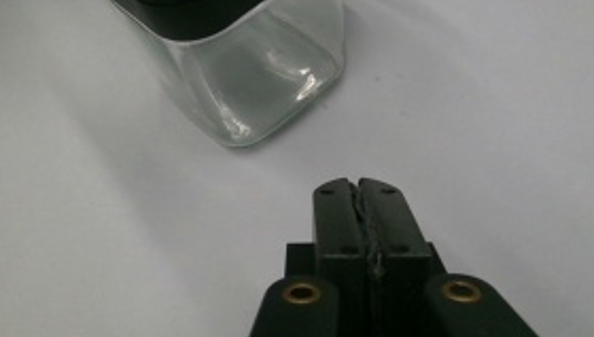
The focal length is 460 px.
- Work out how far the spot at [323, 210] is from the camera's viewpoint. Round it.
- 9 cm.
- Where along the depth axis is the spot at [24, 43], counting from the camera? Round it.
- 25 cm.
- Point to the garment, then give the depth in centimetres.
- Not in view.
- Find the depth of the jar located at [228, 26]. Round it.
- 14 cm.
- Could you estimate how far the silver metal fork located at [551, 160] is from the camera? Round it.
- No silver metal fork in view.
